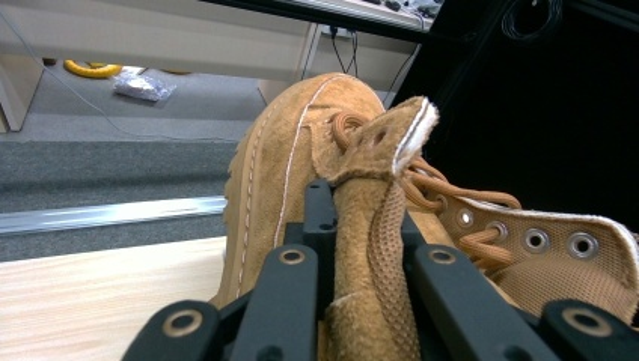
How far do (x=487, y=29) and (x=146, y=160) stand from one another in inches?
55.49

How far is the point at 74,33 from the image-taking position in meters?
1.182

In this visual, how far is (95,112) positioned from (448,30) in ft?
5.168

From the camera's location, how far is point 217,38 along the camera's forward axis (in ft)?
4.415

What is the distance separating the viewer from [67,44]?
1197 mm

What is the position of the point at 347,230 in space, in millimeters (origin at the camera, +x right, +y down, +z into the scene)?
(7, 13, 83)

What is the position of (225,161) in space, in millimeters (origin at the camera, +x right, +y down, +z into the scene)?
(-438, -90, 1525)

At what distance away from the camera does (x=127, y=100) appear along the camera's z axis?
5.456 feet

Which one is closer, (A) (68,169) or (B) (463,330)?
(B) (463,330)

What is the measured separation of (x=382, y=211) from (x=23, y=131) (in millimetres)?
1746

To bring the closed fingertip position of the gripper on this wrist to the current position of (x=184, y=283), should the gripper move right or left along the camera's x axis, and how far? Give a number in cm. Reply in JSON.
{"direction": "left", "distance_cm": 17.2}

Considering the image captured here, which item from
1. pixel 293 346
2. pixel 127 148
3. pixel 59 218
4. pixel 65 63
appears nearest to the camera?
pixel 293 346

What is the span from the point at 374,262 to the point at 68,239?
1283 mm

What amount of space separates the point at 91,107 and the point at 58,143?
297 millimetres

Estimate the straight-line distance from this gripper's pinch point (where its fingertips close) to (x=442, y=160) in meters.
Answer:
1.390

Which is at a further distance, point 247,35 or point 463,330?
point 247,35

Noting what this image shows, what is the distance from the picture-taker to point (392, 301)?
71mm

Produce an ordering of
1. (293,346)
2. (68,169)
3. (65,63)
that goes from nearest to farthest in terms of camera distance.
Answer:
(293,346), (68,169), (65,63)

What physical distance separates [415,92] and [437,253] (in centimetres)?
144.3

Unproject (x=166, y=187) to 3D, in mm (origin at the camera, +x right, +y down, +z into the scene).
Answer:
(-616, 25, 1314)

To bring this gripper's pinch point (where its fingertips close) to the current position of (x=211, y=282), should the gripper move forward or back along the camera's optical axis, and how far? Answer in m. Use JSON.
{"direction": "forward", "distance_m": 0.292}

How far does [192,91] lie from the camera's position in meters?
1.891

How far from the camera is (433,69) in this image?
1.324 m

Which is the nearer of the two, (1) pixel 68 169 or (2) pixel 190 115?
(1) pixel 68 169

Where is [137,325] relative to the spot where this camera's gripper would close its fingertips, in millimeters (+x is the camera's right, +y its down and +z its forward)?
(-203, 147, 232)

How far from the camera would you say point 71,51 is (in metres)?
1.220

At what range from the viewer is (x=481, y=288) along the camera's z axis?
6.1cm
